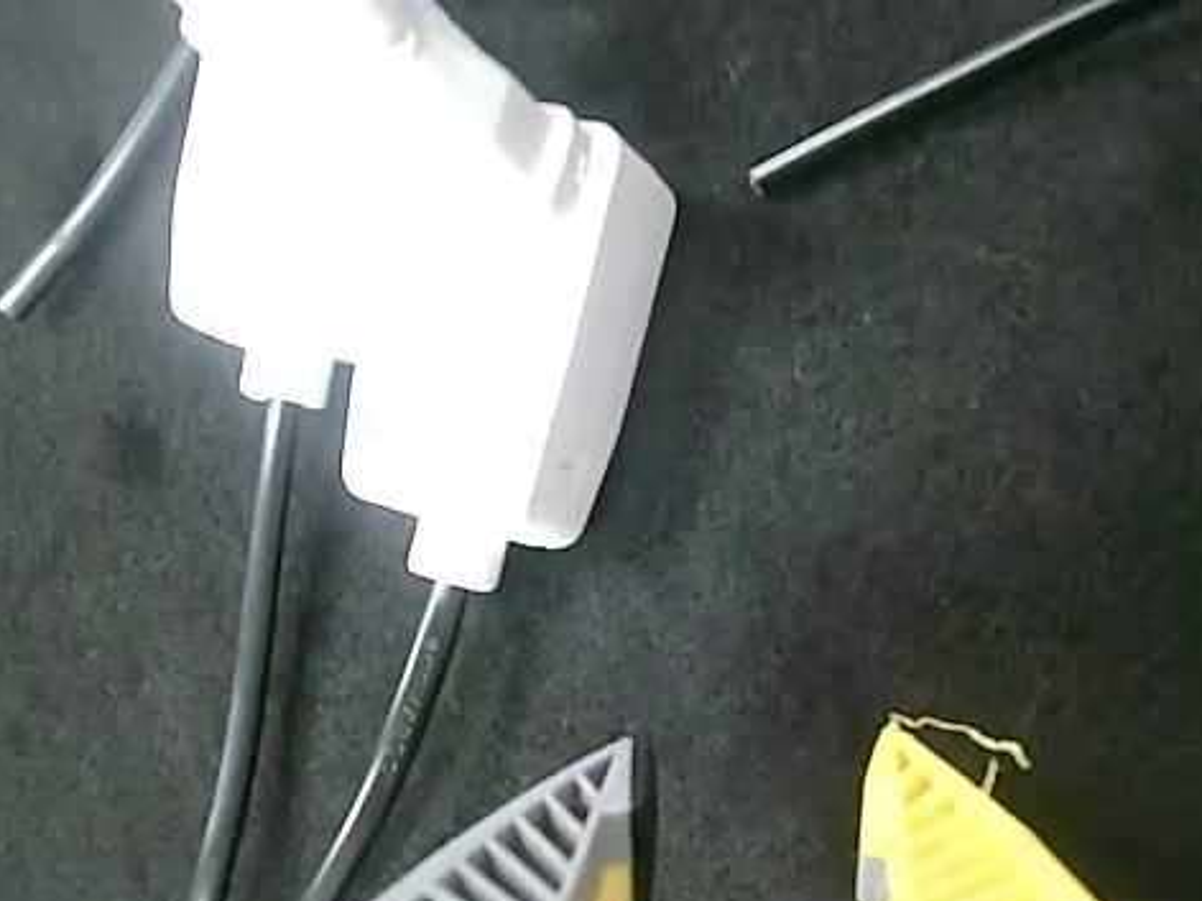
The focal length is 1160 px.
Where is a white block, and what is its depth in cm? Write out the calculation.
Location: (427, 256)
Edges: (168, 285), (653, 304)
Apparent size = √((653 - 168)² + (304 - 285)²) = 485 px
True size ≈ 6.2 cm
Distance from the camera = focal length × true size / apparent size = 1160 × 6.2 / 485 = 14.8 cm
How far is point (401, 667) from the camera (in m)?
0.160
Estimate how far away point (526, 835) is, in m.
0.109
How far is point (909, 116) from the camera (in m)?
0.140
